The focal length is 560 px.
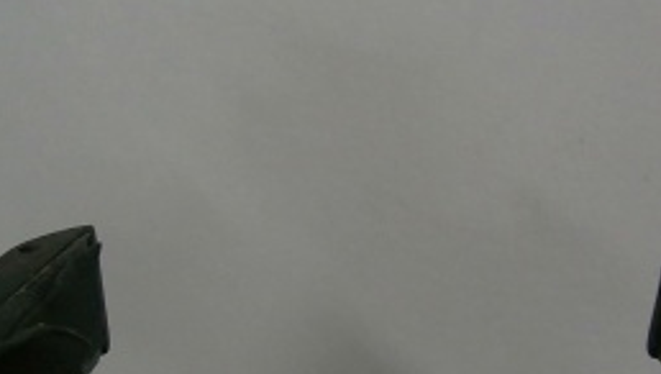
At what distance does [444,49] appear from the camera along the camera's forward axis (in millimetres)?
201

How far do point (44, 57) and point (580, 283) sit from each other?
0.598 feet

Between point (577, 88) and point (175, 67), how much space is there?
13.9 centimetres

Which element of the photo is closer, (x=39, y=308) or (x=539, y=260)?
(x=39, y=308)

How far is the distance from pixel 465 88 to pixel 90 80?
124mm

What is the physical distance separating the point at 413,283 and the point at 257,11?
110 millimetres

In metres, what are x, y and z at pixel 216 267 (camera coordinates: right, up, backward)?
(-0.032, -0.023, -0.156)

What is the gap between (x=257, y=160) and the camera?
0.567 feet

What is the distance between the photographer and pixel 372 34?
0.200m

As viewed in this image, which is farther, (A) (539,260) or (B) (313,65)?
(B) (313,65)

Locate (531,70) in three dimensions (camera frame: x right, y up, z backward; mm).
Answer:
(71, 41, -200)

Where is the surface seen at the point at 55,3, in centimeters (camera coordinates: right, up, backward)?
(-9.4, 6.2, -19.1)

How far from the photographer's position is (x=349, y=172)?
174 millimetres

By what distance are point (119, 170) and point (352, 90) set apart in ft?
0.258

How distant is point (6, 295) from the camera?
0.066 metres

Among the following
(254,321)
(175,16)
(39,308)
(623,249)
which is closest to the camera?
(39,308)

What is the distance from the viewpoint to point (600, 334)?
0.525ft

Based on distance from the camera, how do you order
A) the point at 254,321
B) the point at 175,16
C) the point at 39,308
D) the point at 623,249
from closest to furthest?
the point at 39,308 → the point at 254,321 → the point at 623,249 → the point at 175,16

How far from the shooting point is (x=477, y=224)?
0.171 meters

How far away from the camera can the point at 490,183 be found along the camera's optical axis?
178mm

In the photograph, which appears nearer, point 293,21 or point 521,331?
point 521,331

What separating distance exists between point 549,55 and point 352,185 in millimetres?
92

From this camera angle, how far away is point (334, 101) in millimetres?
185
